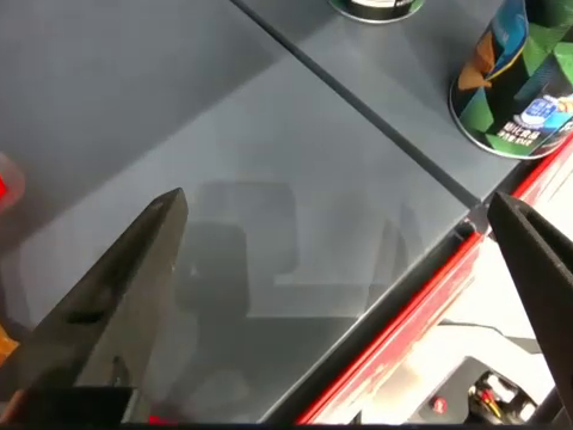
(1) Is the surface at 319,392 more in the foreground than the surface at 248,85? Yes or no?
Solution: Yes
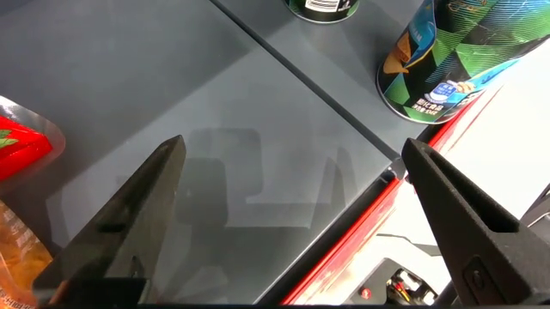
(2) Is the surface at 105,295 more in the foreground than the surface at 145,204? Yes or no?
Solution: Yes
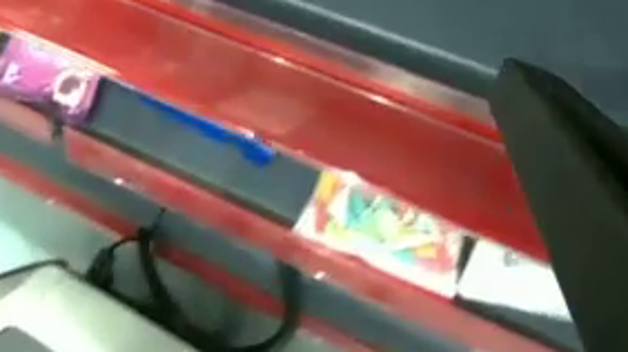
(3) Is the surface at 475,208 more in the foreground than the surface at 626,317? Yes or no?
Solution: No
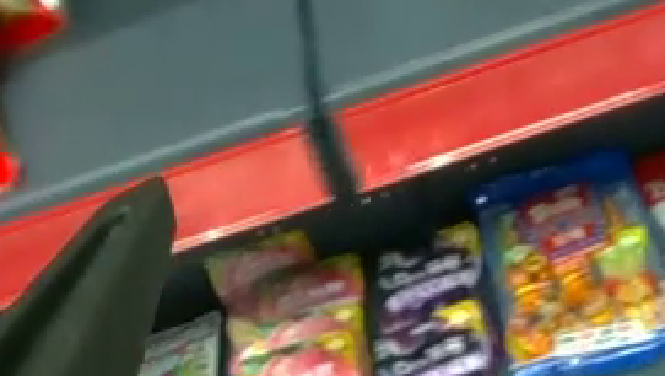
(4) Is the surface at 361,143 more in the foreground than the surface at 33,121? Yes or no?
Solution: Yes
